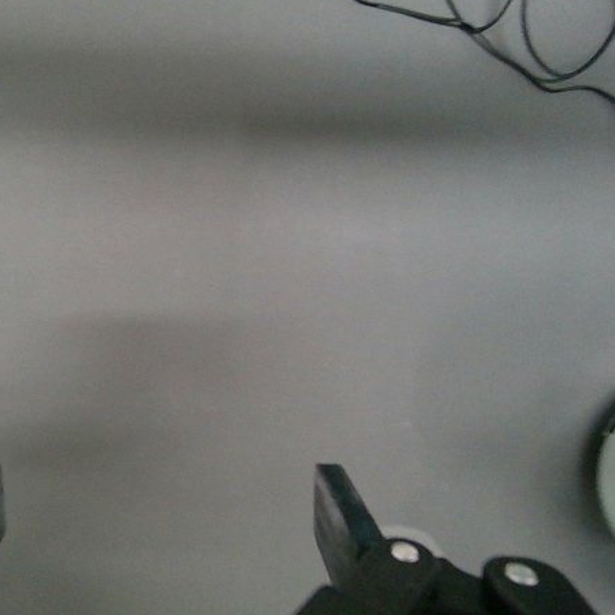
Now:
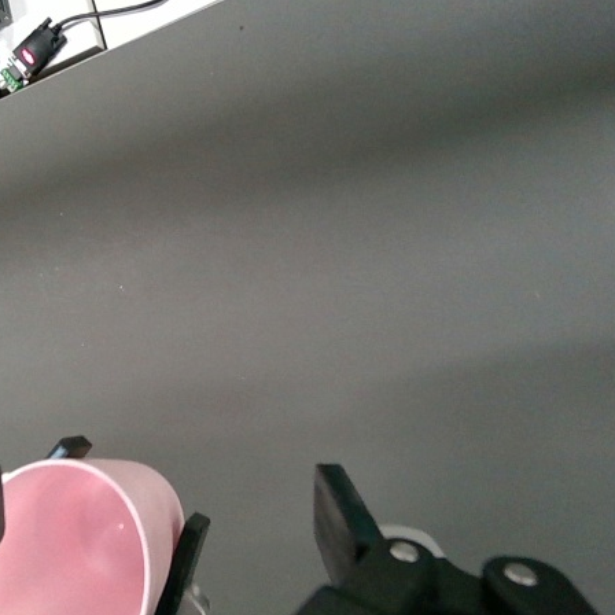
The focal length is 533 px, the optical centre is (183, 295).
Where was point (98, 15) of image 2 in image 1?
out of view
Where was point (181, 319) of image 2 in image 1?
out of view
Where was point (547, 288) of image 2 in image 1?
[185, 270]
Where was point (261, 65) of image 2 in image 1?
[19, 19]
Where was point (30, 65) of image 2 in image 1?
out of view
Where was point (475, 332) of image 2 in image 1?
[129, 292]
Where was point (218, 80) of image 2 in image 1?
out of view
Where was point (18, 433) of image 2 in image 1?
out of view
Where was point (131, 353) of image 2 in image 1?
out of view
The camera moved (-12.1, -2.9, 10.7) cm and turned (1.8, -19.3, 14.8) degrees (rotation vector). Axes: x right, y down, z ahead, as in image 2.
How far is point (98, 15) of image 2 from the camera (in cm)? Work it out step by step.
Match in image 1: out of view, so can't triangulate
Depth by eye ≈ 55.8 cm
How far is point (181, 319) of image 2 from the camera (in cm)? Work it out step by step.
Match in image 1: out of view, so can't triangulate
Depth by eye ≈ 56.1 cm
